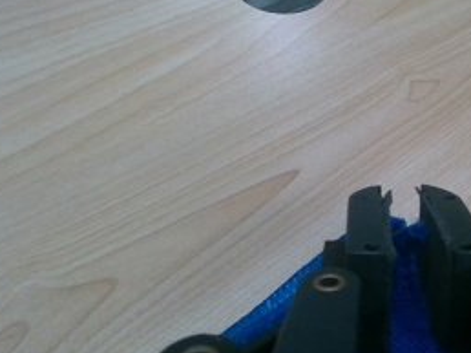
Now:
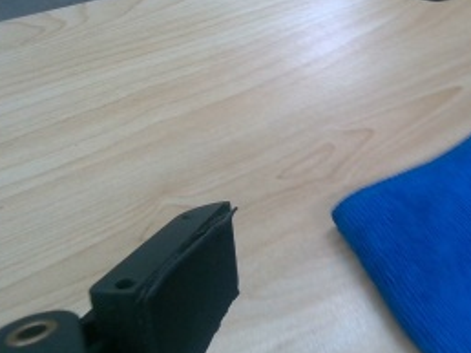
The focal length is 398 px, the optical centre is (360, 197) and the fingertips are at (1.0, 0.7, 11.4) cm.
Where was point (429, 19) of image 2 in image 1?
[270, 45]
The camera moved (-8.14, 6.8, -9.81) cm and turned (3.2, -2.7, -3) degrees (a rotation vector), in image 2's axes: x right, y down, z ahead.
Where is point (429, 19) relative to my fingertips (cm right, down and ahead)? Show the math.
Same point in image 1: (270, 45)
Lens distortion: small
Corrected for the turn = (270, 45) rotated by (-3.2, 2.7, 3) degrees = (298, 67)
Parallax in x = 298 - 429 = -131 px
Pixels from centre = 298 - 360 = -62 px
Depth = (focal length * move right - pixels from centre * move ahead) / parallax = (398 * (-8.14) - (-62) * (-9.81)) / (-131) = (-3239.72 - 608.22) / (-131) = -3847.94 / (-131) = 29.4 cm
Right of the camera ≈ 5.2 cm
Down from the camera ≈ -13.3 cm
Offset = (right, down, depth) - fingertips = (5.2, -13.3, 29.4) - (1.0, 0.7, 11.4) = (4.2, -14.0, 18.0) cm
If I closed now, would that point be between the fingertips? no
